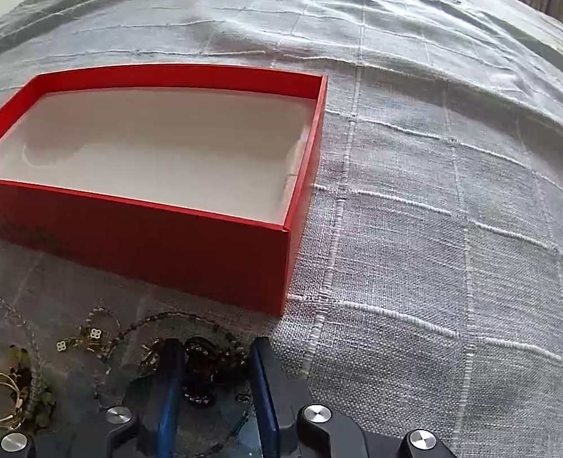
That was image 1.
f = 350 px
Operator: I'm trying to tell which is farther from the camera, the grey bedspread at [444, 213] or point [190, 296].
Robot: the grey bedspread at [444, 213]
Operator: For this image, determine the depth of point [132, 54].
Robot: 297 millimeters
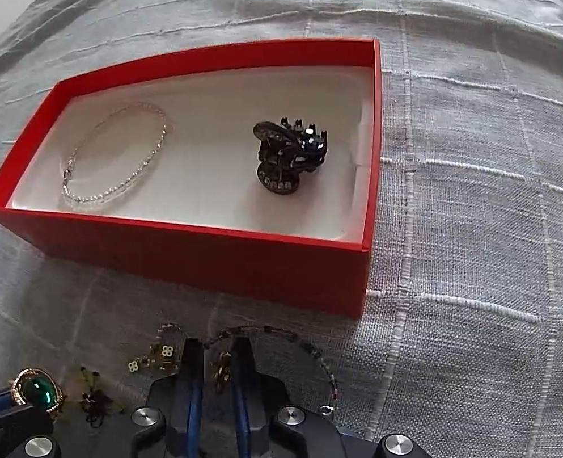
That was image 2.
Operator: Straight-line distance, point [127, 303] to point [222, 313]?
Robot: 48 millimeters
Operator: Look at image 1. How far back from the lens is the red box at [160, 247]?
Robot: 116 millimeters
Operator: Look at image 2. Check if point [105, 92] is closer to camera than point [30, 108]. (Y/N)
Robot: Y
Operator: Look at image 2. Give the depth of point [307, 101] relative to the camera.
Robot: 131 millimeters
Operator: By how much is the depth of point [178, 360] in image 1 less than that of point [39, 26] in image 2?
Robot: 311 millimeters
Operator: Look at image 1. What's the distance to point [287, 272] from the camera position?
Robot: 111 millimeters
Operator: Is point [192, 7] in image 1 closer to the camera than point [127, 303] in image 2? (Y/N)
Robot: N
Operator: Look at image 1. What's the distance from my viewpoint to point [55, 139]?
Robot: 155 millimeters
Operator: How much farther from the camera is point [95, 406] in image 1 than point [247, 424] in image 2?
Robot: 37 millimeters
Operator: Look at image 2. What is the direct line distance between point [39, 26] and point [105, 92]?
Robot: 468 millimeters
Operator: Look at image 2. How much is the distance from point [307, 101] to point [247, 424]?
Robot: 113 millimeters
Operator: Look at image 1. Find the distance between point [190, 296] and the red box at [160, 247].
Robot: 34 millimeters
